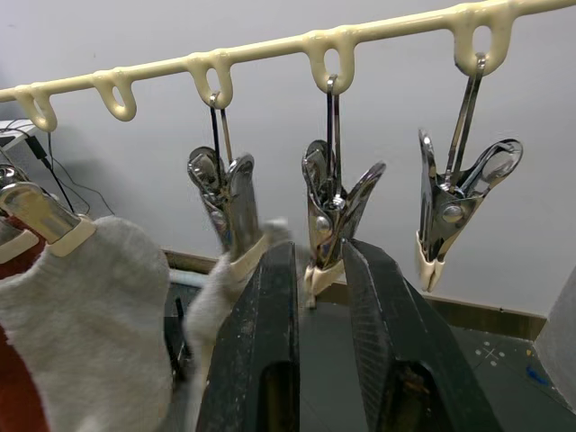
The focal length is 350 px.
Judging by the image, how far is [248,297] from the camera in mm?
76

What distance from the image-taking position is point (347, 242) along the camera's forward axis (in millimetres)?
101

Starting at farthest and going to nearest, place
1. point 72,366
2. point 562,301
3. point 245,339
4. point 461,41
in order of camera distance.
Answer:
point 562,301 → point 72,366 → point 461,41 → point 245,339

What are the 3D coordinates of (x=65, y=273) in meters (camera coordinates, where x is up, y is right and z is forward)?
(-0.031, -0.116, 0.181)

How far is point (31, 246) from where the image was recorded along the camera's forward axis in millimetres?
184

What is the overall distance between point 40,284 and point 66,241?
0.025 meters

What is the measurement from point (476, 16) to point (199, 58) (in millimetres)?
119

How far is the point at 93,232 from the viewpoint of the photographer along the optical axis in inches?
7.53

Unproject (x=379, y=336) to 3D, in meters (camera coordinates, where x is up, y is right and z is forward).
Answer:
(-0.024, 0.018, 0.068)

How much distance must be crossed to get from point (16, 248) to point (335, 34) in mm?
191

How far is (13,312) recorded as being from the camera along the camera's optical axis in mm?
173

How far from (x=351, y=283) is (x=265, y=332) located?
3.5cm

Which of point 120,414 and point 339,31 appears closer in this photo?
point 339,31

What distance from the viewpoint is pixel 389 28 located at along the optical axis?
14.1 centimetres

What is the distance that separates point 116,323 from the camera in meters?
0.207

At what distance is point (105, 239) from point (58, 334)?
5.6 cm

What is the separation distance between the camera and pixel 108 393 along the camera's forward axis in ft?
0.680

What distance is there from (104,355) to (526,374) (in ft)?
3.733

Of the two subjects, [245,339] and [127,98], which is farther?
[127,98]

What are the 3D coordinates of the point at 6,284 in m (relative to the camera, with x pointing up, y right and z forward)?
(-0.035, -0.138, 0.171)

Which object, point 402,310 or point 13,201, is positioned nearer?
point 402,310

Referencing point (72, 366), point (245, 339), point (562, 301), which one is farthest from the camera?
point (562, 301)

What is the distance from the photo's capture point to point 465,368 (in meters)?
0.061
